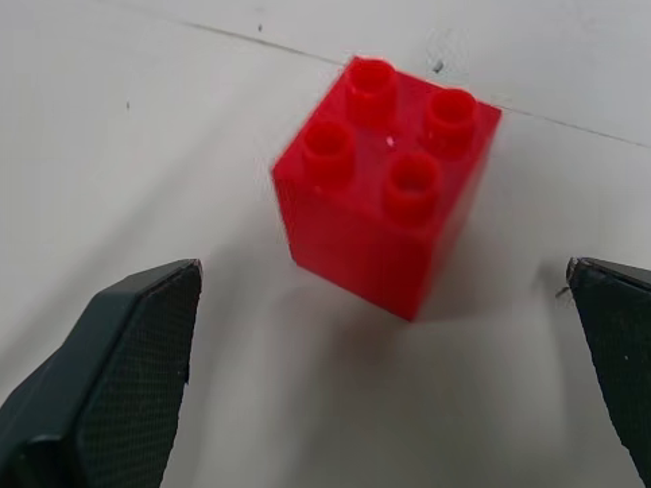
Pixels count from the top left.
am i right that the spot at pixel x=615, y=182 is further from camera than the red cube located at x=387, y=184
Yes.
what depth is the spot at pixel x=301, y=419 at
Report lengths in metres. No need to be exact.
Approximately 0.10 metres.
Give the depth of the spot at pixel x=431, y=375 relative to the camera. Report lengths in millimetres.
Approximately 105 millimetres.
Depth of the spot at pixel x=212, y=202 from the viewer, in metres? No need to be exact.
Approximately 0.12 metres.
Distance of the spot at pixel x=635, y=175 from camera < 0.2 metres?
Yes.
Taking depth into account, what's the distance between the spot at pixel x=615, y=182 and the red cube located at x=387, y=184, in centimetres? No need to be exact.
Approximately 7 centimetres.
